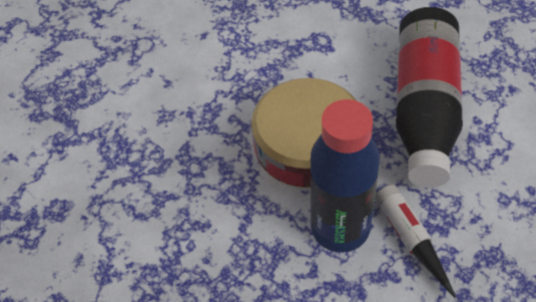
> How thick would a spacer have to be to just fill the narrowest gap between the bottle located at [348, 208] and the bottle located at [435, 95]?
3.4 centimeters
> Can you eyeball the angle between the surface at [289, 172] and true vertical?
0°
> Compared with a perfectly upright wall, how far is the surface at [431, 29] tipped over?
87°
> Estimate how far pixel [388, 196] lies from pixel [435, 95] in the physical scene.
8.2 centimeters
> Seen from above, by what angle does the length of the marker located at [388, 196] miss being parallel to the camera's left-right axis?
65°
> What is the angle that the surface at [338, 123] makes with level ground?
0°
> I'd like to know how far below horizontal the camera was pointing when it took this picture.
55°
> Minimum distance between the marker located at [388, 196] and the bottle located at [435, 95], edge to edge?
1.1 centimeters
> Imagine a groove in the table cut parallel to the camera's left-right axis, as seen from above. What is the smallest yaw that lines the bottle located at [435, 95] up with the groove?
82°
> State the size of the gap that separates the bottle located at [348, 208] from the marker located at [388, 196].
0.8 centimeters
